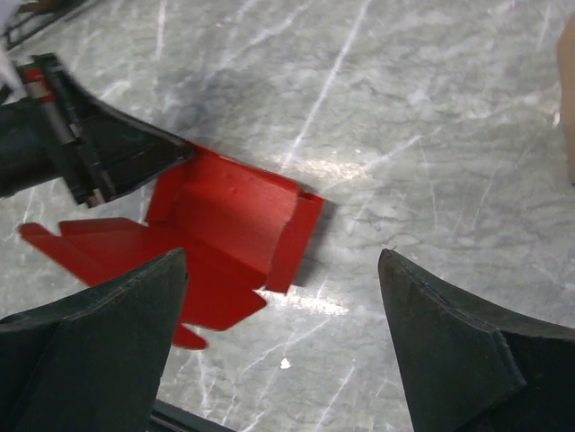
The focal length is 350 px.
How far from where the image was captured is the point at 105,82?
14.77 inches

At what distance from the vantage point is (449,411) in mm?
82

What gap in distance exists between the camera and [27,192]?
422 mm

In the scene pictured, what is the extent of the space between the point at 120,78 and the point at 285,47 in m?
0.19

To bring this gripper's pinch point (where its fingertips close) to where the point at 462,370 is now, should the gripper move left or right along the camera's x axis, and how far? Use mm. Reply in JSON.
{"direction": "right", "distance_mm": 42}

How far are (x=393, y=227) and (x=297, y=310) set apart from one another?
0.10m

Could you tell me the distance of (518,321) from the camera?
0.07 meters

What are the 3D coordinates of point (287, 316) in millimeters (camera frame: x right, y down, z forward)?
(-5, 84, 292)

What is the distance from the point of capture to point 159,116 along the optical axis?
34.6 centimetres

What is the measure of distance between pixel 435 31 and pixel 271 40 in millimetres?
132

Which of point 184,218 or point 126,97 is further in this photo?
point 126,97

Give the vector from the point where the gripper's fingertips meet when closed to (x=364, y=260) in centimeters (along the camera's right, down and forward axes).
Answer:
(5.9, 1.7, 12.0)

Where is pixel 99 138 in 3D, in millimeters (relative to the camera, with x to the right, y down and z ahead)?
(-142, -55, 256)

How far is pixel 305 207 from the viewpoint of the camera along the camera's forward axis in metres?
0.26

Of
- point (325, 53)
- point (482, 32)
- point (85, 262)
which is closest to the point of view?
point (85, 262)

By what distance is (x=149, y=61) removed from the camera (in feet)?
1.16

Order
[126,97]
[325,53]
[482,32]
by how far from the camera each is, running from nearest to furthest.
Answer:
[482,32]
[325,53]
[126,97]

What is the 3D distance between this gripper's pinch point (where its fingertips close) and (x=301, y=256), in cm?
11.5

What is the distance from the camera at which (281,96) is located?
0.974 ft

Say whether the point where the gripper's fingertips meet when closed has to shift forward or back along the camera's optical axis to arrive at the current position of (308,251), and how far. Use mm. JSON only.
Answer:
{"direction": "forward", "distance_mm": 137}

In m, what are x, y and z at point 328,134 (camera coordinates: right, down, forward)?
(0.027, -0.063, 0.281)

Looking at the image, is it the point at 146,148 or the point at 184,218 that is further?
the point at 184,218

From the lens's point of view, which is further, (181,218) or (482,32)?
(181,218)

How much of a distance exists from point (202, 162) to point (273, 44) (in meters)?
0.12

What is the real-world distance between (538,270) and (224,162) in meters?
0.25

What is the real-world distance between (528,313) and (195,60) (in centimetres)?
33.9

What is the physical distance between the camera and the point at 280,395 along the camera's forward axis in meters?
0.29
